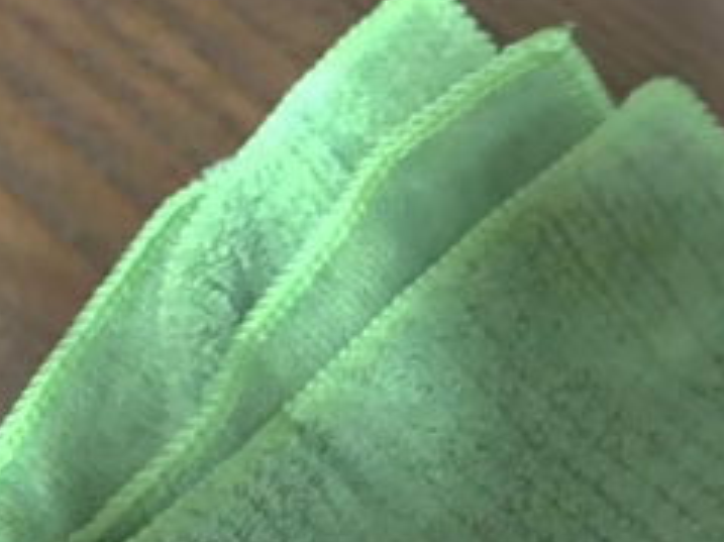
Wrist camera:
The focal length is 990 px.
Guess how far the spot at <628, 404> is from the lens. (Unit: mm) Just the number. 178
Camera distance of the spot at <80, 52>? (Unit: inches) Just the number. 7.5
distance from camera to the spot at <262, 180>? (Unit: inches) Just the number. 6.8
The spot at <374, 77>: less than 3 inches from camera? no
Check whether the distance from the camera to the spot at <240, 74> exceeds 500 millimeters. no
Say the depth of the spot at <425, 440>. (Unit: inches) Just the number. 6.5
